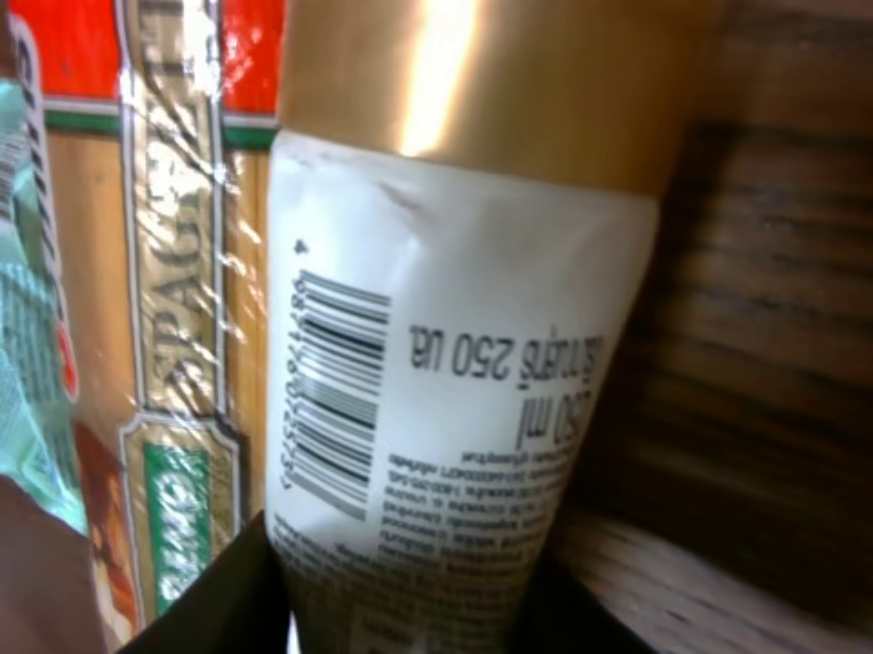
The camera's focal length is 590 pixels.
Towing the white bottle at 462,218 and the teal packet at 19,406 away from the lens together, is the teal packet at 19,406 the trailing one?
No.
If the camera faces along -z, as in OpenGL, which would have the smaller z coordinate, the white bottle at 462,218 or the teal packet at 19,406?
The teal packet.
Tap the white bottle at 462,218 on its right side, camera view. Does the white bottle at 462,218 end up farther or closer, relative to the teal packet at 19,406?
Closer.
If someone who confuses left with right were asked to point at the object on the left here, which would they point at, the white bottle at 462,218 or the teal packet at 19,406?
The white bottle.
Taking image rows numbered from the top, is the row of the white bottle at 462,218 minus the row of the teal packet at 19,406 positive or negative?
Negative.
